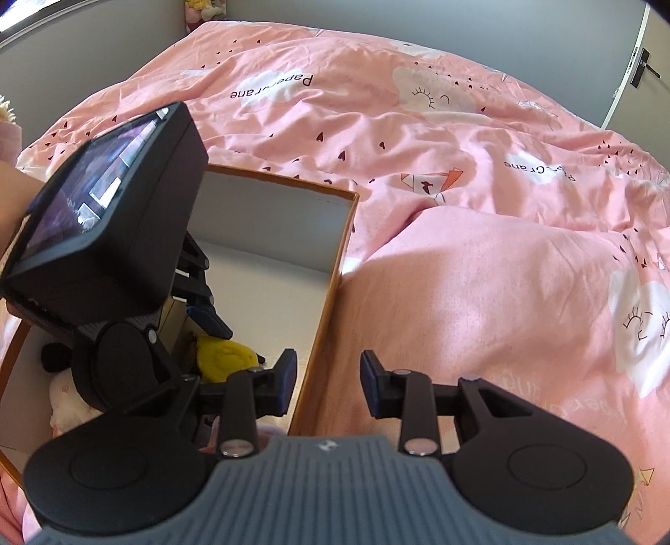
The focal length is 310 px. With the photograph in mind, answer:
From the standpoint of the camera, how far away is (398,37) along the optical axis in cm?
127.1

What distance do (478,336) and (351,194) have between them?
5.52 inches

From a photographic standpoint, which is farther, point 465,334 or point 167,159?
point 465,334

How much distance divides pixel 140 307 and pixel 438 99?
68.5cm

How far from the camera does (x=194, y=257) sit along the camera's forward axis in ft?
0.67

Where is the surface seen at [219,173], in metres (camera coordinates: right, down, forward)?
(-0.094, -0.094, 0.246)

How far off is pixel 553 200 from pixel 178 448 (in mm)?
535

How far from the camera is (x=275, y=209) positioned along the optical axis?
27.0cm

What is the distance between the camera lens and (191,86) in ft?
1.65

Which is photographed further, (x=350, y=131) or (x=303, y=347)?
(x=350, y=131)

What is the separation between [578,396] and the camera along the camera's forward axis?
0.19 metres

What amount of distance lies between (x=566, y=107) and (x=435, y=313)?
71.13 inches

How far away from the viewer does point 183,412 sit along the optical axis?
6.6 cm

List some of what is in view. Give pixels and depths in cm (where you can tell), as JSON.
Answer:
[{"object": "pink patterned duvet", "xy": [461, 168], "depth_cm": 41.4}, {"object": "yellow toy", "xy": [224, 356], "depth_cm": 22.6}, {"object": "white plush", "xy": [67, 398]}, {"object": "door", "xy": [645, 71]}]

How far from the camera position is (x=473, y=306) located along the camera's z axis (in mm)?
204

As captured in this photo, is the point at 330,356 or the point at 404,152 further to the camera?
the point at 404,152

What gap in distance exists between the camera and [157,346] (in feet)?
0.47

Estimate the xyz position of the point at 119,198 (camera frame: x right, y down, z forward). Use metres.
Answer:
(-0.055, -0.022, 0.068)
